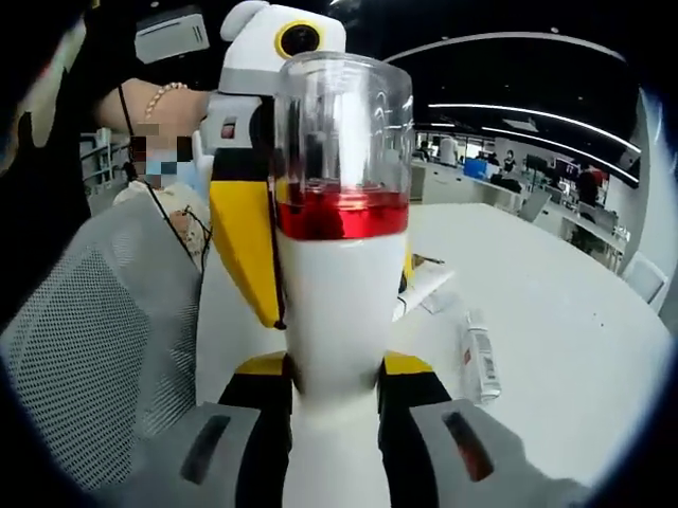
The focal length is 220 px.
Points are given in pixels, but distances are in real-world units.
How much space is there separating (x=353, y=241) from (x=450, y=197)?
289.6cm

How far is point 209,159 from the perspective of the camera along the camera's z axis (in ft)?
0.27

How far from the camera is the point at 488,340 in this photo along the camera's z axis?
181 mm

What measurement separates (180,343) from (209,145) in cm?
22.0

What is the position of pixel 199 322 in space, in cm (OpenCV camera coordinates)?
(-17.3, 8.6, 23.7)

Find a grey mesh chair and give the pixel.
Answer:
[106,339]

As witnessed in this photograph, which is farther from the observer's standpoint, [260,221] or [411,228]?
[411,228]

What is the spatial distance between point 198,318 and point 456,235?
58.2 centimetres

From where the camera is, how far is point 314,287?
0.06 metres

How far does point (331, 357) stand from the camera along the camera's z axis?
0.238ft

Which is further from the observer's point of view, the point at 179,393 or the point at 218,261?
the point at 218,261

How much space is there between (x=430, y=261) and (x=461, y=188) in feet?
8.10

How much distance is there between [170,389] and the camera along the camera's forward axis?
0.13 m

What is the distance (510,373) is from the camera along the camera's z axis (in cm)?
16.5

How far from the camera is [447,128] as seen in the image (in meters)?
4.64

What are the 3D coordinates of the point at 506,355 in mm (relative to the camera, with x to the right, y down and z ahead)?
(204, 120, 189)

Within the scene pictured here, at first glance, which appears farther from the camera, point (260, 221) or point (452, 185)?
point (452, 185)

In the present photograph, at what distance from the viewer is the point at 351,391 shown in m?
0.08

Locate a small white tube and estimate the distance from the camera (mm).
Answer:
[479, 360], 162 mm
